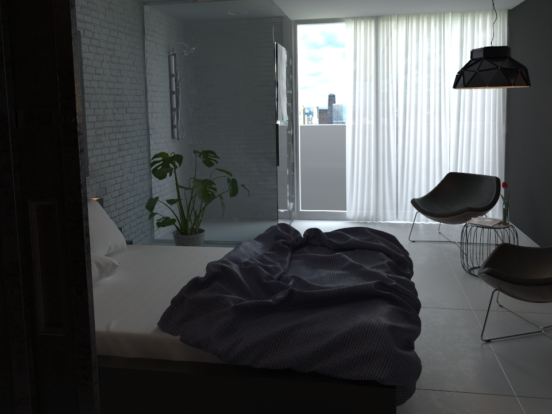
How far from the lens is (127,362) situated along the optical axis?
233cm

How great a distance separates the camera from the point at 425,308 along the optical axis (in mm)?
3681

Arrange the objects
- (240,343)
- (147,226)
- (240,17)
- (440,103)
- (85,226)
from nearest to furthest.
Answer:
(85,226)
(240,343)
(240,17)
(147,226)
(440,103)

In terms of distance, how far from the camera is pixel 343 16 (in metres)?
5.78

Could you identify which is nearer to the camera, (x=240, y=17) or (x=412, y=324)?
(x=412, y=324)

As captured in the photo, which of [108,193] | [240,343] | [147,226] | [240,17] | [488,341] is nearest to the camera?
[240,343]

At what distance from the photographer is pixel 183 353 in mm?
2332

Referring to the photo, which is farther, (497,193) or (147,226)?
(147,226)

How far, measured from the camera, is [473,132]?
5.91 metres

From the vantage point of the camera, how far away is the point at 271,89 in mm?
5091

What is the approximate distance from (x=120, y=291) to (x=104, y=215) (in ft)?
2.83

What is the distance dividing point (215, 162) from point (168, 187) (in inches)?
23.7

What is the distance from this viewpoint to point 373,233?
333 centimetres

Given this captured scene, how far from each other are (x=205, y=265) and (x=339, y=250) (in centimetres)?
86

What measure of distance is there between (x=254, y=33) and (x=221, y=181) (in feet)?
5.15

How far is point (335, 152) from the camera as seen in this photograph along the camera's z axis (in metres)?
6.35

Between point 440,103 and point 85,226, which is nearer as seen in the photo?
point 85,226

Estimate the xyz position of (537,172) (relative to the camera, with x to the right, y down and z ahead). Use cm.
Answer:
(247, -33, 477)

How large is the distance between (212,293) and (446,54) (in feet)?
15.1

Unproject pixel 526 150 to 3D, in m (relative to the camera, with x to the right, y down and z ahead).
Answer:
(2.54, -0.57, 5.09)

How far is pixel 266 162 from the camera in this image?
17.2ft

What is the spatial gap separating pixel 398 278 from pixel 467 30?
163 inches

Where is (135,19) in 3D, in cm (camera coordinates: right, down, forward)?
(-143, -191, 502)
